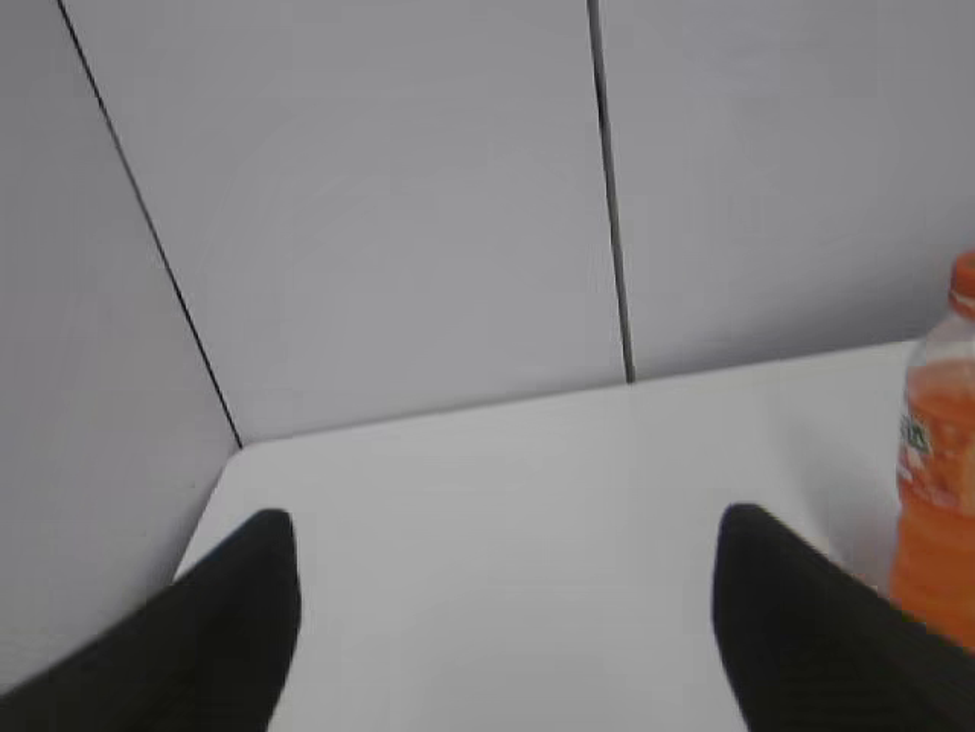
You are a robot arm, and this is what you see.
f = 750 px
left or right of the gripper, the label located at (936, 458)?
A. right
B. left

A. right

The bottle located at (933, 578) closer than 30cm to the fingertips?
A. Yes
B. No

B. No

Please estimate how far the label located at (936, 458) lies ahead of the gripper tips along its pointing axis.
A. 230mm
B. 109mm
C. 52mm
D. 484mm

A. 230mm

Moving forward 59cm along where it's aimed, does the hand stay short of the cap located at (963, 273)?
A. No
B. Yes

A. No

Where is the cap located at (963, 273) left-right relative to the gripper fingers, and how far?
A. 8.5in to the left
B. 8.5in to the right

B. 8.5in to the right

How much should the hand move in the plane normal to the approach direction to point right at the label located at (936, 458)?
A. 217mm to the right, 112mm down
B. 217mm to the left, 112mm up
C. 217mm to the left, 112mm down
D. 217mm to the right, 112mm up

A. 217mm to the right, 112mm down

